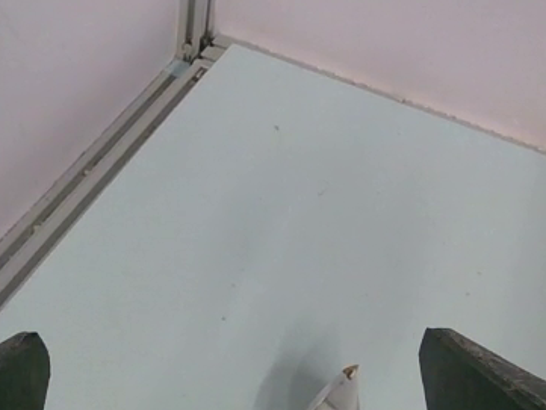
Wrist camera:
Need depth of the surface at <390, 276> from the camera. Measure in mm. Number only.
=> 527
How far does the camera sit from the surface at <289, 217>, in mm? Number only.
=> 555
Who's closer to the camera, the surface at <493, 247> or the surface at <316, 382>?
=> surface at <316, 382>
What is the depth value of the surface at <519, 215>, in mm? Number only.
=> 605
From where this photo was taken, how far away is the surface at <82, 112>, in mm? Number only.
=> 606
what is distance of the surface at <168, 133> to the camera
Measure in mm. Number only.
=> 606
Q: distance between the surface at <519, 215> and the surface at <82, 112>, in mm? Number only.
=> 412
